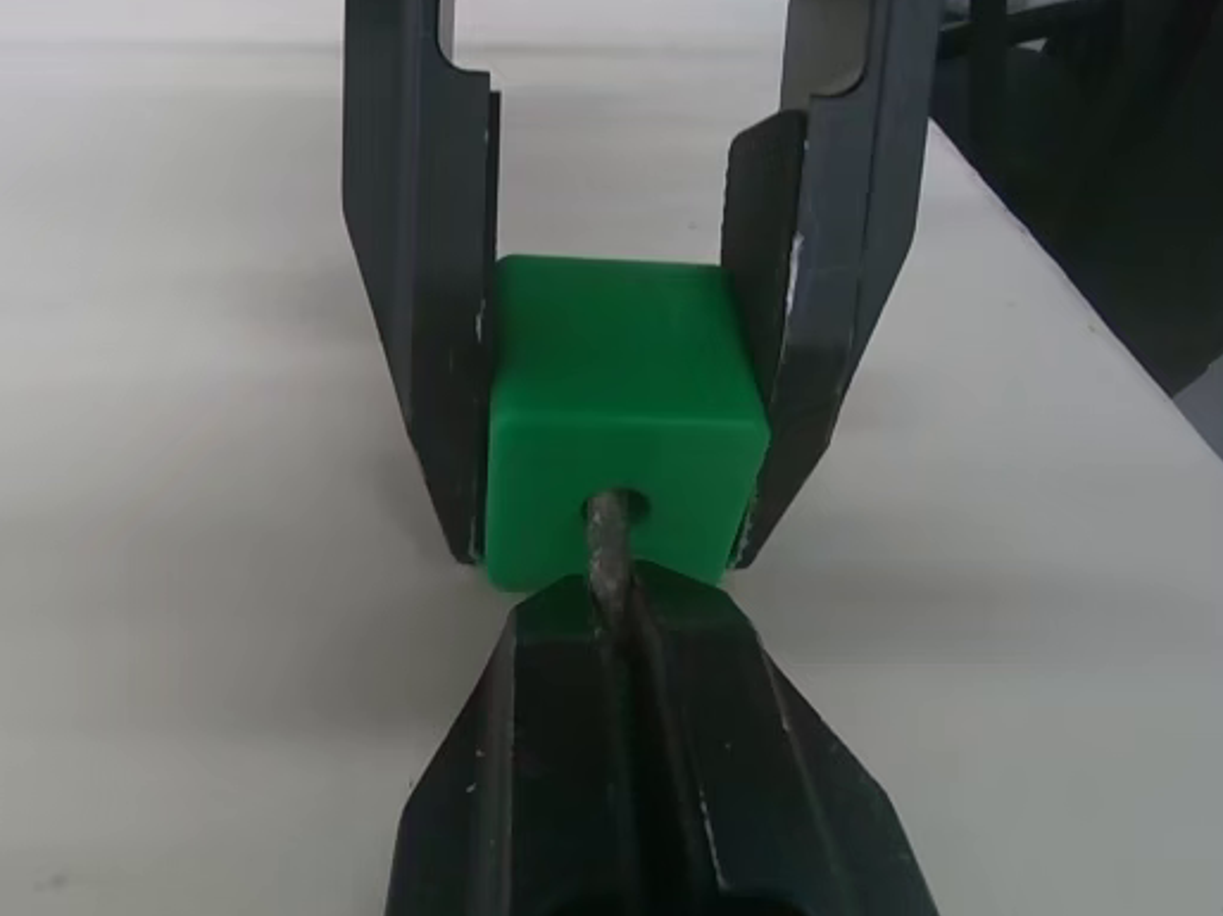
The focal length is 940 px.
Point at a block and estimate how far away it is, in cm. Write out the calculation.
Position in the image: (624, 379)
Endpoints: (491, 421), (767, 434)
Span in pixels = √((767 - 491)² + (434 - 421)²) = 276 px
Physical span ≈ 2.8 cm
Distance from the camera = focal length × physical span / span in pixels = 940 × 2.8 / 276 = 9.5 cm
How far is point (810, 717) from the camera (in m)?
0.070
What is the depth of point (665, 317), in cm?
10.1
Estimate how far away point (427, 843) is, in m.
0.064
